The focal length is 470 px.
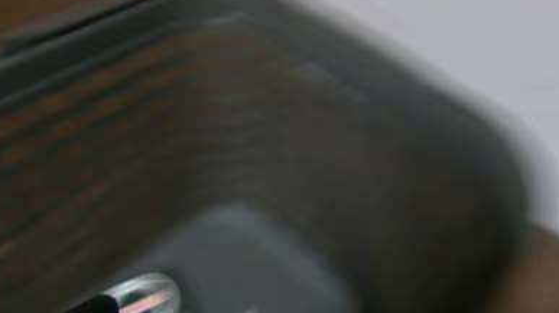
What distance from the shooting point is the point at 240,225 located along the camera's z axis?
0.501 m

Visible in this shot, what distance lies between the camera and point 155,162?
16.39 inches

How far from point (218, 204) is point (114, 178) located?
0.134 meters

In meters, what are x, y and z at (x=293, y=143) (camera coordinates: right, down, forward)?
(0.014, -0.011, 0.407)

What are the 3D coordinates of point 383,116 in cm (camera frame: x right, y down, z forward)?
(7.1, -2.7, 31.2)

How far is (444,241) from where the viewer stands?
0.318 metres

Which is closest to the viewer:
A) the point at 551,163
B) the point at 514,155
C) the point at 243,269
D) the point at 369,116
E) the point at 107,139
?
the point at 514,155

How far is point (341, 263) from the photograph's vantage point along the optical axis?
0.448 m

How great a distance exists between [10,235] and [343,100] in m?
0.253

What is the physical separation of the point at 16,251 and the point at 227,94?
0.196 m

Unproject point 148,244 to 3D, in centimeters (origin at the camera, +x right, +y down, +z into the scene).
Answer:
(-12.4, 8.5, 46.8)

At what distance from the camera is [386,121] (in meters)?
0.312

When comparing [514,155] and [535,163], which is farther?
[535,163]

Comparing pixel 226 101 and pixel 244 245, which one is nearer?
pixel 226 101

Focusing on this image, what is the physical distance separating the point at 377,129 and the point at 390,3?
0.287 metres

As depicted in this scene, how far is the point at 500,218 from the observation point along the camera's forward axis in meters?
0.254

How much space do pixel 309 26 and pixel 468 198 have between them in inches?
6.20

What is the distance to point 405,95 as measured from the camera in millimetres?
289

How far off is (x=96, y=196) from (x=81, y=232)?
0.035 metres

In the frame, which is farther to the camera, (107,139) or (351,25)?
(351,25)

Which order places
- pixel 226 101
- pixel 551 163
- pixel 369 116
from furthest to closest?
1. pixel 551 163
2. pixel 226 101
3. pixel 369 116

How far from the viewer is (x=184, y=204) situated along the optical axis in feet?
1.567

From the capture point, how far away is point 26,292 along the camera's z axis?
39.1 cm
